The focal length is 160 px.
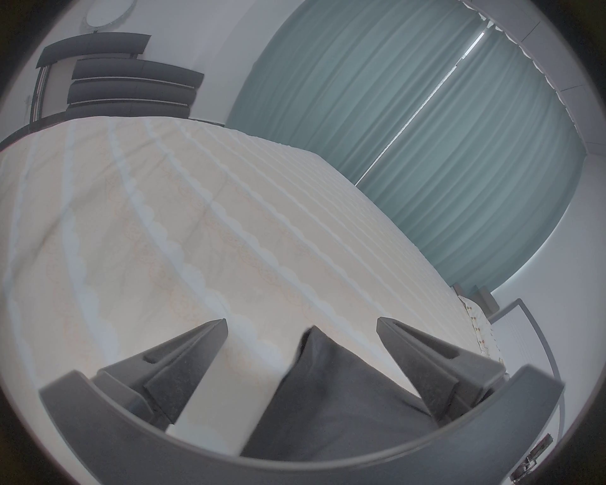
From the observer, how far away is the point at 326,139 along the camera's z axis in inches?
48.56

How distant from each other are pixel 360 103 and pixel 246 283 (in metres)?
1.51

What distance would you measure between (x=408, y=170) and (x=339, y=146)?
574mm

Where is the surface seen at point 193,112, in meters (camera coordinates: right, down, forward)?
(-1.194, -1.433, 1.293)

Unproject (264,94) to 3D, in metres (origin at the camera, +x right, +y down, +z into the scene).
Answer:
(-0.385, -1.496, 1.285)

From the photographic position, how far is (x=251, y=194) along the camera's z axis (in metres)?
0.24

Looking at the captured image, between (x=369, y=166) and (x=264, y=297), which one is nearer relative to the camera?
(x=264, y=297)

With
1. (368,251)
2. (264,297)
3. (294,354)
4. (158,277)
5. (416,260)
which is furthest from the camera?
(416,260)

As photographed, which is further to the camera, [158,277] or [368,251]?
[368,251]

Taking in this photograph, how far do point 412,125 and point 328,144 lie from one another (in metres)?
0.69

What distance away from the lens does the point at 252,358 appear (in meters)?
0.10

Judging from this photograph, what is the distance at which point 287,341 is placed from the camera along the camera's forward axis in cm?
12.6

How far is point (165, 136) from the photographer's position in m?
0.21

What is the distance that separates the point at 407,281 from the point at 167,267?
19.75 inches

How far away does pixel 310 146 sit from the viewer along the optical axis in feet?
4.30

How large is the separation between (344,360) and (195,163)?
0.32 metres

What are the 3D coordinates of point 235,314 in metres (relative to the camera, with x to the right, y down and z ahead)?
(-0.052, 0.056, 0.118)

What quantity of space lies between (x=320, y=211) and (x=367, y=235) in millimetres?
167

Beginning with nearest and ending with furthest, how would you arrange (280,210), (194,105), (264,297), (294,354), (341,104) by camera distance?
(294,354) → (264,297) → (280,210) → (341,104) → (194,105)

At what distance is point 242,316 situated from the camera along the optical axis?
0.12 m

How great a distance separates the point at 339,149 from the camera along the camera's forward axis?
4.008 ft

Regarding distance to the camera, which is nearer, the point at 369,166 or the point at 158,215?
the point at 158,215

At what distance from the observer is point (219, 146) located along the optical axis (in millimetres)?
301
